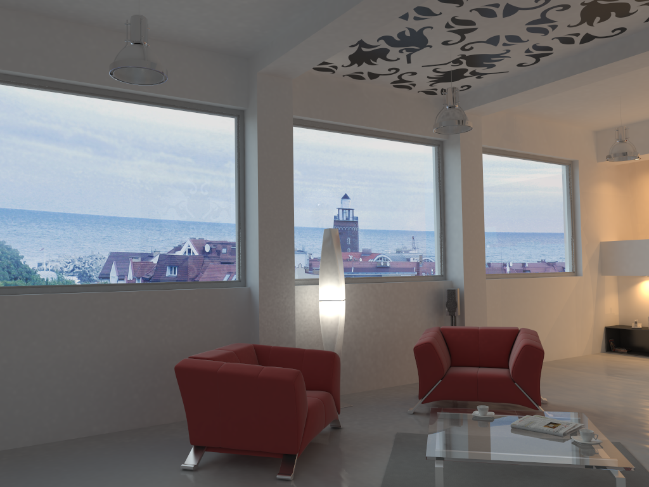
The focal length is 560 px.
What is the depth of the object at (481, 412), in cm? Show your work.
Opposite edges: (471, 413), (494, 413)
Real size ≈ 16.4 cm
Size in pixels = 494 − 471 = 23 px
Distance from the camera = focal length × real size / size in pixels = 560 × 16.4 / 23 = 399.3 cm
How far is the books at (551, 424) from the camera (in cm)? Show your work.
Opposite edges: (510, 427), (584, 425)
Real size ≈ 48.8 cm
Size in pixels = √((584 − 510)² + (427 − 425)²) = 74 px
Distance from the camera = focal length × real size / size in pixels = 560 × 48.8 / 74 = 369.3 cm
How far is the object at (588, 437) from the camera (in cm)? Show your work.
Opposite edges: (571, 438), (602, 440)
Real size ≈ 18.7 cm
Size in pixels = √((602 − 571)² + (440 − 438)²) = 31 px
Distance from the camera = focal length × real size / size in pixels = 560 × 18.7 / 31 = 337.8 cm
